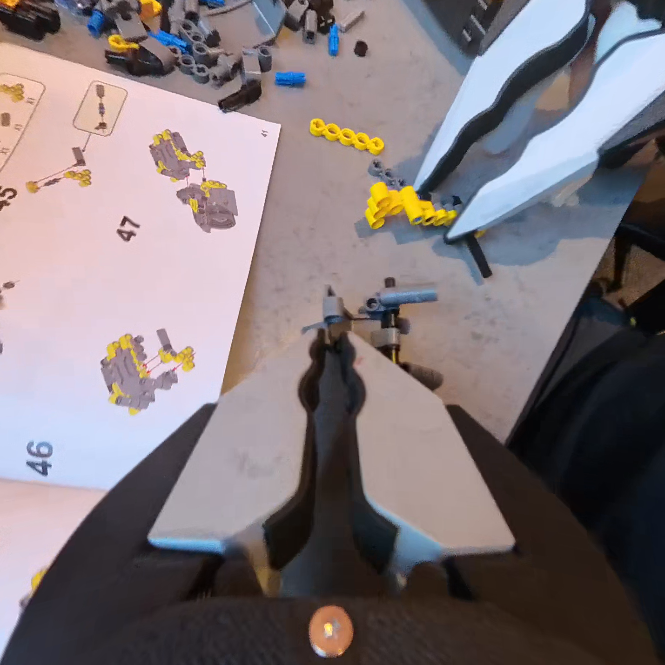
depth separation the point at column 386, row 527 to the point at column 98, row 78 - 124 millimeters
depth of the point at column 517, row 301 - 197 millimeters
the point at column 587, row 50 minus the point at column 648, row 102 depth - 44 millimeters
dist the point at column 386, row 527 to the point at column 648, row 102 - 181 millimeters
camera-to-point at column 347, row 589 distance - 130 millimeters
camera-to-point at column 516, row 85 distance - 179 millimeters
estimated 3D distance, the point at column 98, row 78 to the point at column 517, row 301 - 229 millimeters
